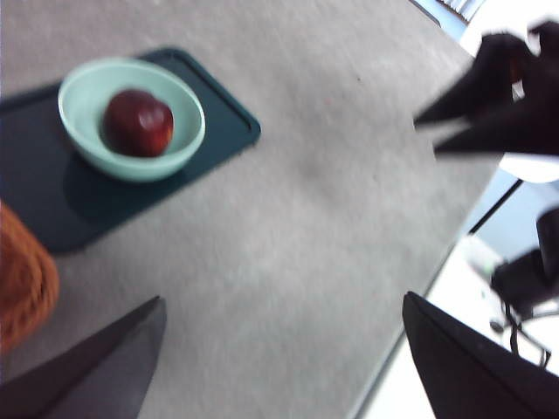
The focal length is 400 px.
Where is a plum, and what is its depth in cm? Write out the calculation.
Pixel: (139, 122)
Endpoints: (103, 123), (173, 123)
Apparent span = 173 − 103 = 70 px
Actual span ≈ 6.1 cm
Depth = focal length × actual span ÷ apparent span = 400 × 6.1 ÷ 70 = 34.9 cm
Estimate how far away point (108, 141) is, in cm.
38.5
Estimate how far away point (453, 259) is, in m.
0.493
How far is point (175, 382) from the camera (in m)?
0.304
